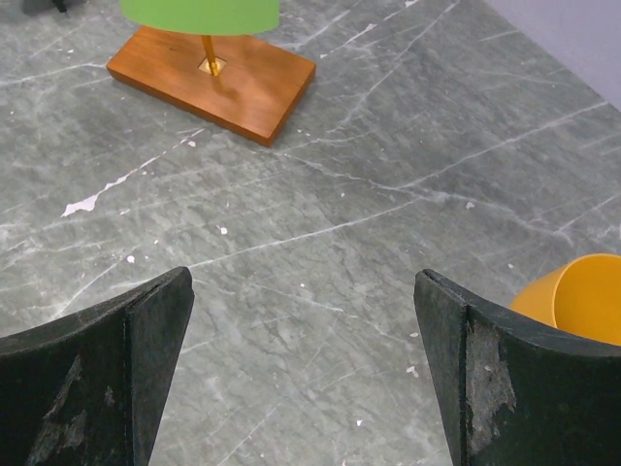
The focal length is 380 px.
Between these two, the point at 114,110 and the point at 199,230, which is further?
the point at 114,110

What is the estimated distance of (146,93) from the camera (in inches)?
17.55

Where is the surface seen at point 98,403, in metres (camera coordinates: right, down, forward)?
(-0.048, 0.038, 0.082)

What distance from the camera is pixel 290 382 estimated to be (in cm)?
34.6

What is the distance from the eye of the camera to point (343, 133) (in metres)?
0.442

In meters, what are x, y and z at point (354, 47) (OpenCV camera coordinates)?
(0.047, -0.236, 0.490)

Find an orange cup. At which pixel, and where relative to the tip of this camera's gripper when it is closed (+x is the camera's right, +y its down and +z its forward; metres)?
(572,296), offset (0.181, 0.029, 0.114)

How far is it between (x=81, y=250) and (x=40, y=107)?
189 mm

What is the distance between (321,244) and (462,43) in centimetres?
34.1

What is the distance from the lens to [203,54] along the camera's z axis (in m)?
0.447

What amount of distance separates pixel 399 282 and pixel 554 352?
1.057 ft

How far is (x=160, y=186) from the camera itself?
405 mm

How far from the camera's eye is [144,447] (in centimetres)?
10.5

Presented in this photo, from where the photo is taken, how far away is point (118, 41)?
18.55 inches

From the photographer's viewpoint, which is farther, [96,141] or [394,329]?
[96,141]

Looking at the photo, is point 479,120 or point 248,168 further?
point 479,120

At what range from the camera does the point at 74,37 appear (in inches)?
18.49

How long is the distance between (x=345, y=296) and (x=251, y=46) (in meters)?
0.316
